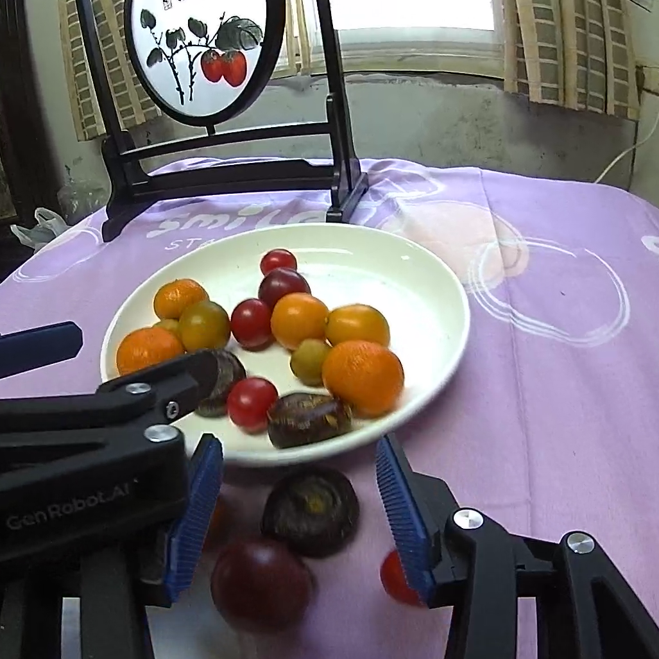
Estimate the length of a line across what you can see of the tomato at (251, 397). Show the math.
True size ≈ 2.9 cm
Endpoints: (240, 427), (260, 378)
Size in the image = √((260 - 240)² + (427 - 378)²) = 53 px
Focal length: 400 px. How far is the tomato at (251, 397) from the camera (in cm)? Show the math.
Distance = focal length × true size / size in the image = 400 × 2.9 / 53 = 21.9 cm
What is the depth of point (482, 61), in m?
0.709
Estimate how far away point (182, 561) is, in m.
0.071
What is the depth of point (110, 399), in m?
0.086
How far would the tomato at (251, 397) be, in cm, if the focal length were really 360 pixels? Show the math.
Distance = focal length × true size / size in the image = 360 × 2.9 / 53 = 19.7 cm
